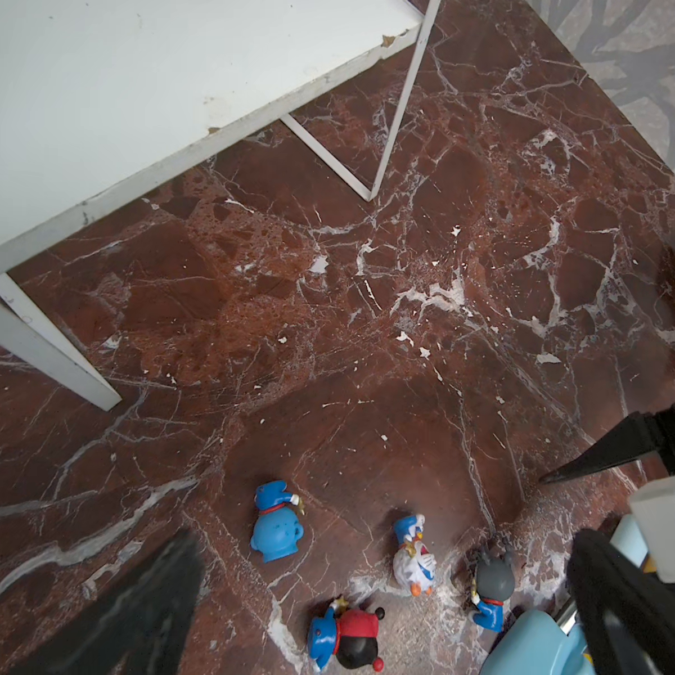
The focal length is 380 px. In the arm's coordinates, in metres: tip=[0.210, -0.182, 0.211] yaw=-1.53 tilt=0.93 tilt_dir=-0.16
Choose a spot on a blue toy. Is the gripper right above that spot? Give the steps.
Blue toy: pixel (279, 530)
Going straight down, the gripper lands at: (305, 536)
Offset right in the picture ≈ -0.019 m
Offset up in the picture ≈ 0.004 m
Picture right, in the arm's axes = (cos(yaw), sin(yaw)) = (cos(-1.53), sin(-1.53)) = (0.041, -0.999)
Picture up, in the arm's axes = (-sin(yaw), cos(yaw)) = (0.999, 0.041)
Move = offset right · picture right + offset up · picture up = -0.019 · (0.041, -0.999) + 0.004 · (0.999, 0.041) = (0.003, 0.019) m
Target = tip + move = (0.210, -0.182) + (0.003, 0.019) = (0.213, -0.163) m
Distance to move = √(0.003² + 0.019²) = 0.019 m
Lined up (within 0.02 m)? 0.019 < 0.02, so yes
